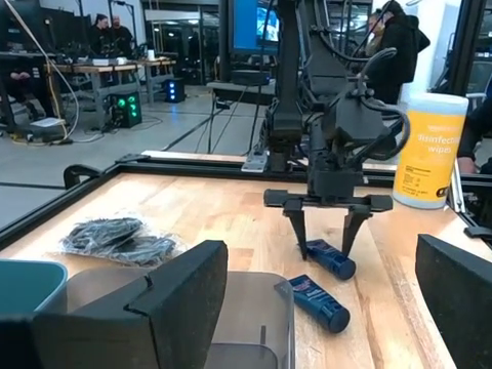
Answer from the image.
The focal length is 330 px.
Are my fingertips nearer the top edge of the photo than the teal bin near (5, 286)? yes
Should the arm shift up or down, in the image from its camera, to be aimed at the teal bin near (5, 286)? down
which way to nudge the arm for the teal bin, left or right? left
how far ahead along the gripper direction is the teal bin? 0.162 m
